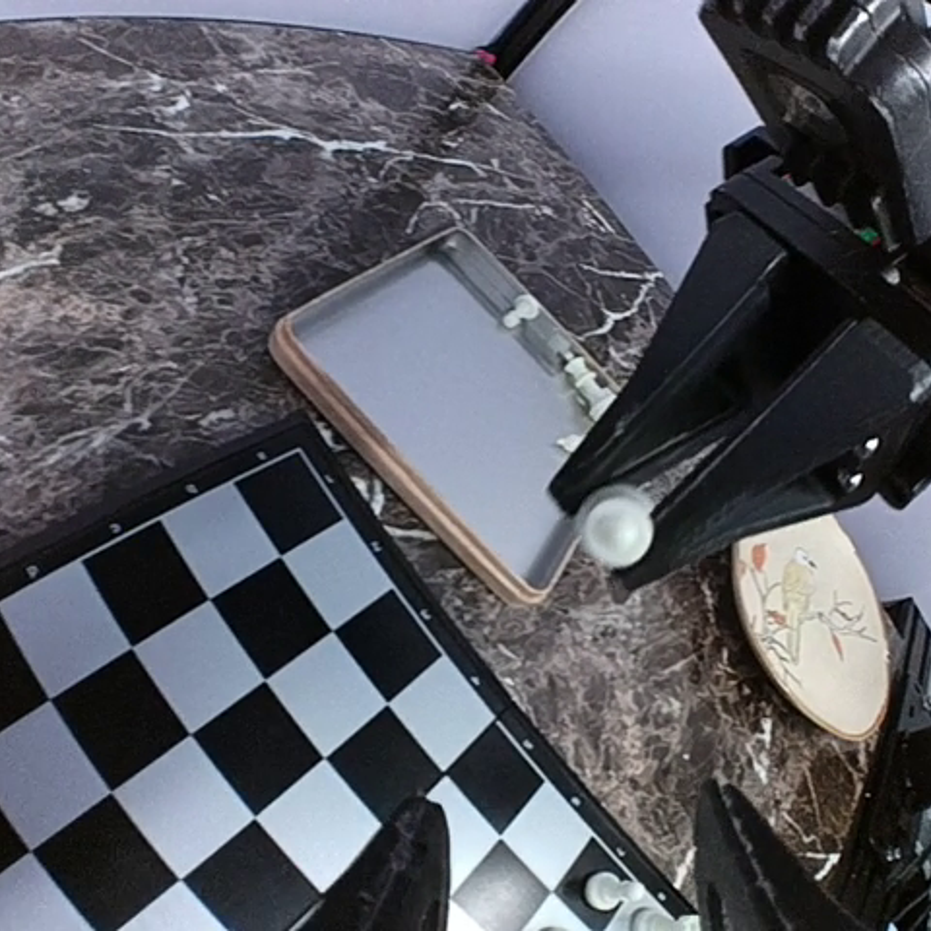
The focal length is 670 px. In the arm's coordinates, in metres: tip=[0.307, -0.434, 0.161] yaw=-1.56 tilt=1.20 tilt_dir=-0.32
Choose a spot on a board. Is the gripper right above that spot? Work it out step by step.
Board: pixel (210, 679)
Spot straight below the gripper: (303, 846)
Gap right in the picture ≈ -0.039 m
Gap up in the picture ≈ 0.045 m
Picture right, in the arm's axes = (cos(yaw), sin(yaw)) = (cos(-1.56), sin(-1.56)) = (0.011, -1.000)
Picture up, in the arm's axes = (-sin(yaw), cos(yaw)) = (1.000, 0.011)
Move = gap right × picture right + gap up × picture up = -0.039 × (0.011, -1.000) + 0.045 × (1.000, 0.011) = (0.045, 0.039) m
Target = tip + move = (0.307, -0.434) + (0.045, 0.039) = (0.352, -0.395) m
Length of the move = √(0.045² + 0.039²) = 0.060 m
Lined up (within 0.02 m)? 0.060 ≥ 0.02, so no
